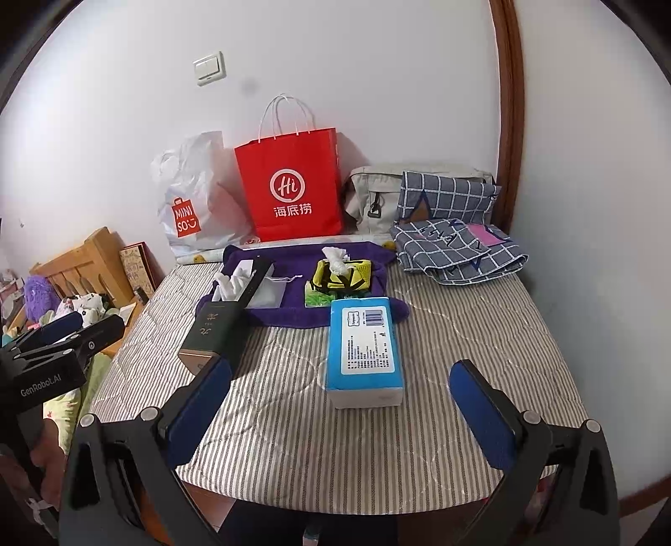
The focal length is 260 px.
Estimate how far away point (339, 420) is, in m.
0.31
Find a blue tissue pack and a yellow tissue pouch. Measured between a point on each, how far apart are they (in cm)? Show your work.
Blue tissue pack: at (364, 374), depth ≈ 29.1 cm
Yellow tissue pouch: at (357, 279), depth ≈ 44.4 cm
Offset in the image plane ≈ 11.5 cm
Depth offset = 44.4 - 29.1 = 15.3 cm
Straight-line distance = sqrt(offset in the image plane^2 + depth offset^2) = sqrt(11.5^2 + 15.3^2) = 19.1 cm
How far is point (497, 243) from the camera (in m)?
0.49
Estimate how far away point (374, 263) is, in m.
0.48
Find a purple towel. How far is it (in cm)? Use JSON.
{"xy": [289, 260], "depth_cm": 58.5}
